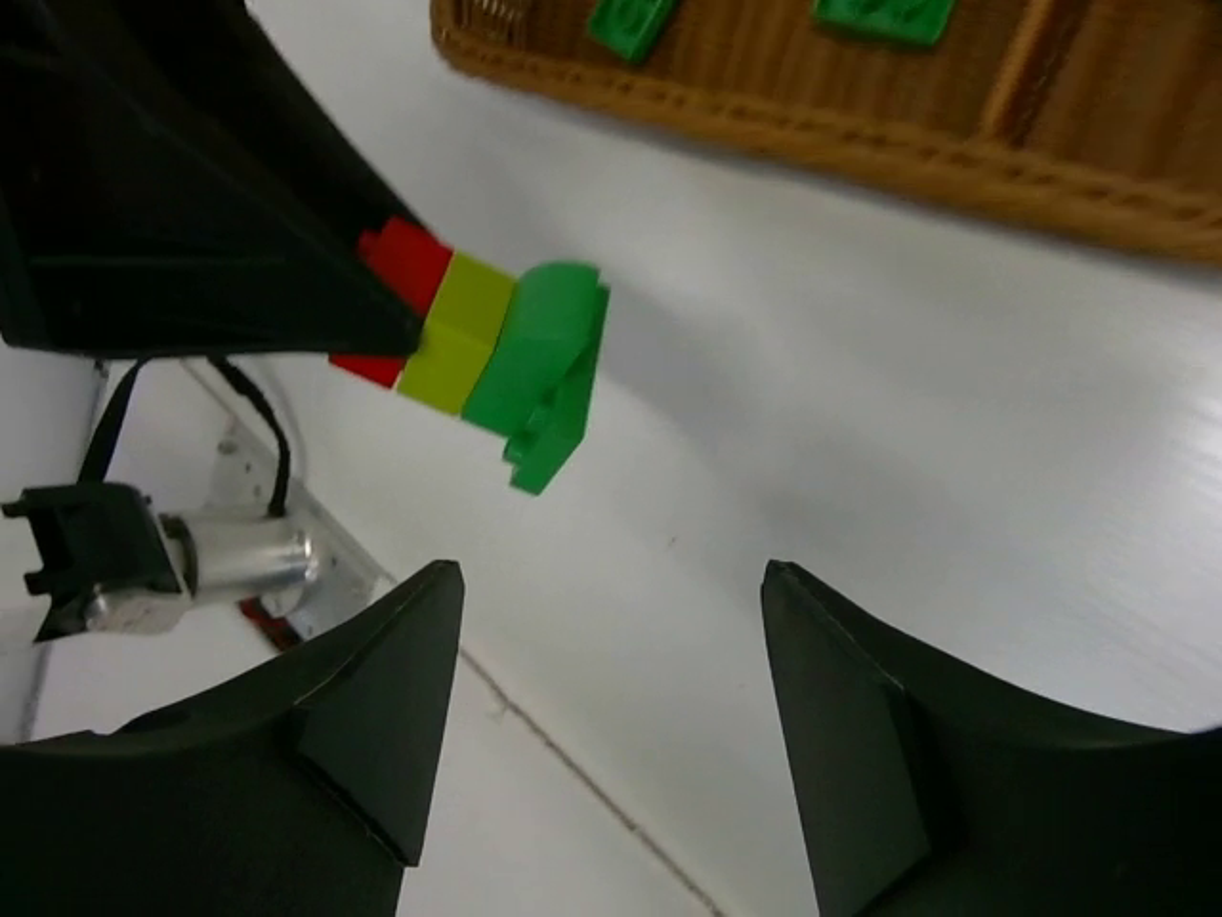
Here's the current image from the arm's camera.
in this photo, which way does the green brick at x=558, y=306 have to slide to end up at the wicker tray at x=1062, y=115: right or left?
right
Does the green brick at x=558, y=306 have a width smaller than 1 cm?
no
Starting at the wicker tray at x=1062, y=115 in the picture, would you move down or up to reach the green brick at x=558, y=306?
down
